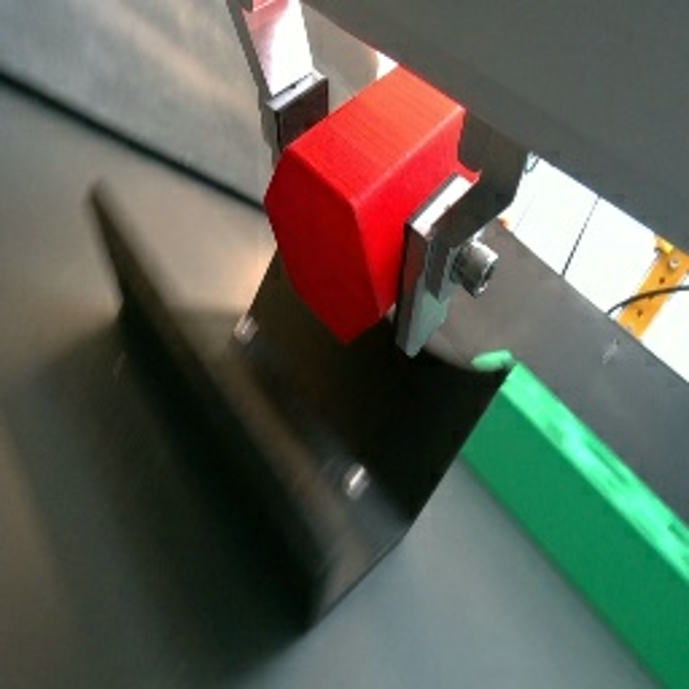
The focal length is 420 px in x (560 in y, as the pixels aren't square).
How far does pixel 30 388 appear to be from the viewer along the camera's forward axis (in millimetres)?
118

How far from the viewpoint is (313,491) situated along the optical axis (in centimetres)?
15.5

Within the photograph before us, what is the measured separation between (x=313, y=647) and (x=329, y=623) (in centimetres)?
1.0

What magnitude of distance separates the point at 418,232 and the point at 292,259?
1.66 inches

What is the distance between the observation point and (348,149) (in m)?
0.111

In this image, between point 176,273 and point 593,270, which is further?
point 593,270

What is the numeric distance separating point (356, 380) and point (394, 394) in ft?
0.063

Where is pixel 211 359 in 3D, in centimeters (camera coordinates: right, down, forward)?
(-3.4, 0.3, 11.2)

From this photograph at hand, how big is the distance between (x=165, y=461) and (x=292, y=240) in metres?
0.065

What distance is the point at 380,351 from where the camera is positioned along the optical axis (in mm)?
190

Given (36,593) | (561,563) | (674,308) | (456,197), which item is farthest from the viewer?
(674,308)

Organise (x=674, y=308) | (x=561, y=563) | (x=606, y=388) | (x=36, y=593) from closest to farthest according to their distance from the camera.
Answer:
(x=36, y=593) < (x=561, y=563) < (x=606, y=388) < (x=674, y=308)

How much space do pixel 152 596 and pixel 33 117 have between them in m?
0.246

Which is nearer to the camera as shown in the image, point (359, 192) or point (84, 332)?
point (359, 192)

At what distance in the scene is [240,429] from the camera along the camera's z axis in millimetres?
102

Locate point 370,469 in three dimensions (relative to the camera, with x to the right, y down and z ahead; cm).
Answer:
(1.5, 4.2, 19.0)

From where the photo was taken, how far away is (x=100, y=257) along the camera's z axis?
18.8cm

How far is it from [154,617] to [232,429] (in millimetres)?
37

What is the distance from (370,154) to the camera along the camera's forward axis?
110 millimetres

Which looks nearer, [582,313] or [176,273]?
[176,273]

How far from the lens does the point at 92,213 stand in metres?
0.136

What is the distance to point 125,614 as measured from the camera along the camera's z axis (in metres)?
0.094

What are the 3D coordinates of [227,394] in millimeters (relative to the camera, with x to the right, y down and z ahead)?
(-28, 9, 106)
